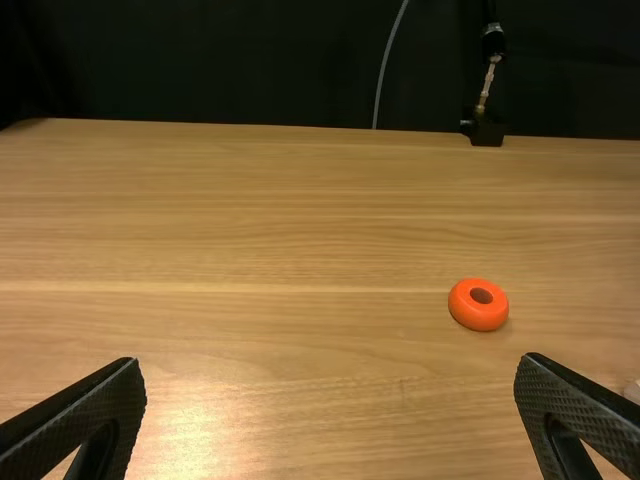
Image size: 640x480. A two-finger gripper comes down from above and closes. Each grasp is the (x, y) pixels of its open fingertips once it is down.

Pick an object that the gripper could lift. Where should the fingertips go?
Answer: [[434, 294], [519, 330]]

